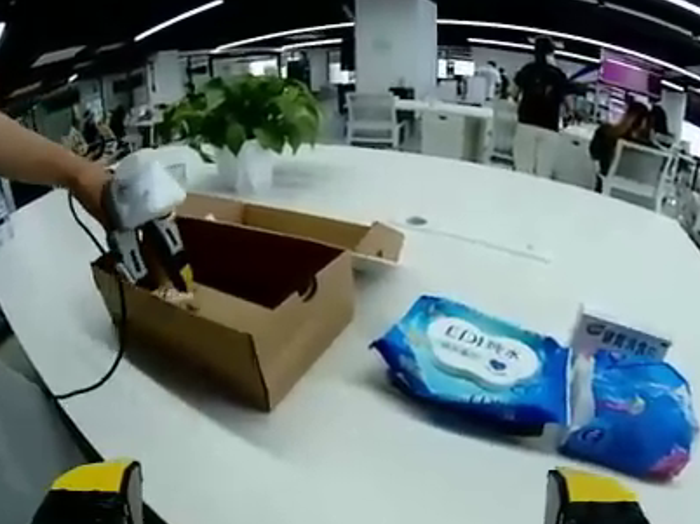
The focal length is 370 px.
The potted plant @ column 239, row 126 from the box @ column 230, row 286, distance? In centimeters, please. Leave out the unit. 41.4
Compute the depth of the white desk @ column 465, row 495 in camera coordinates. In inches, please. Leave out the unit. 8.8
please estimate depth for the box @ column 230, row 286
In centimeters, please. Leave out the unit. 47.2
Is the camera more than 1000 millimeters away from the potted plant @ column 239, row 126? no
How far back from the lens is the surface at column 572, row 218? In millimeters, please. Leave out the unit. 724
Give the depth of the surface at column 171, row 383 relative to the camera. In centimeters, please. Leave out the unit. 32.6
